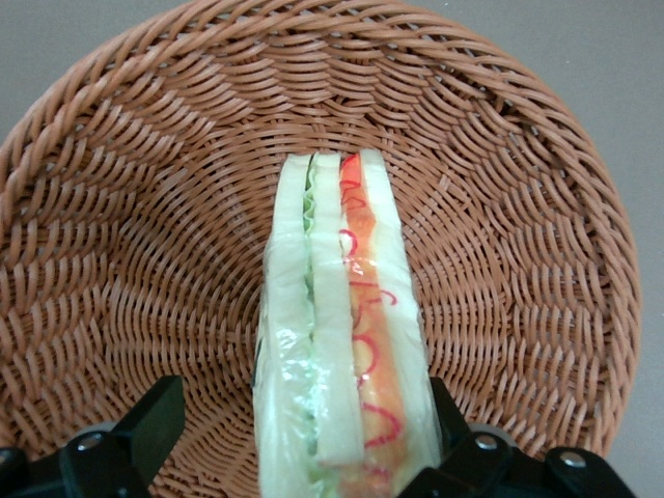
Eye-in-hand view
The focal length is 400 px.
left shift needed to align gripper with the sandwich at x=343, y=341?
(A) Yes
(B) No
(B)
